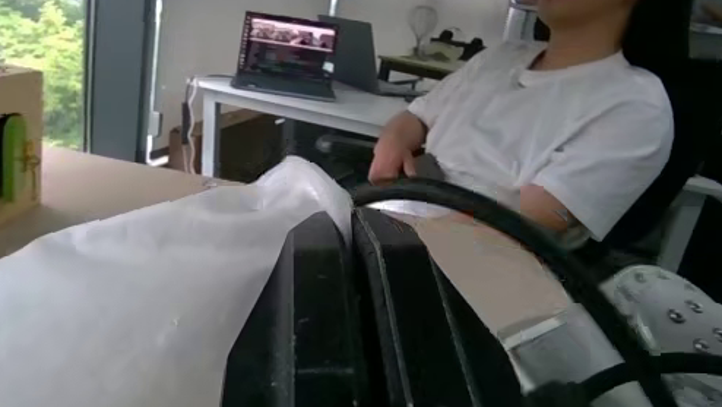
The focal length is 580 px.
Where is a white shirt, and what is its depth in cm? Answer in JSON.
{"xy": [583, 131], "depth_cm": 87.7}
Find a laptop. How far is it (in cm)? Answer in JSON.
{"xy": [288, 53], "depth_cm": 126.8}
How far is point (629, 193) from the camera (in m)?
0.869
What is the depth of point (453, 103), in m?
1.040
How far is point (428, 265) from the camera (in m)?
0.075
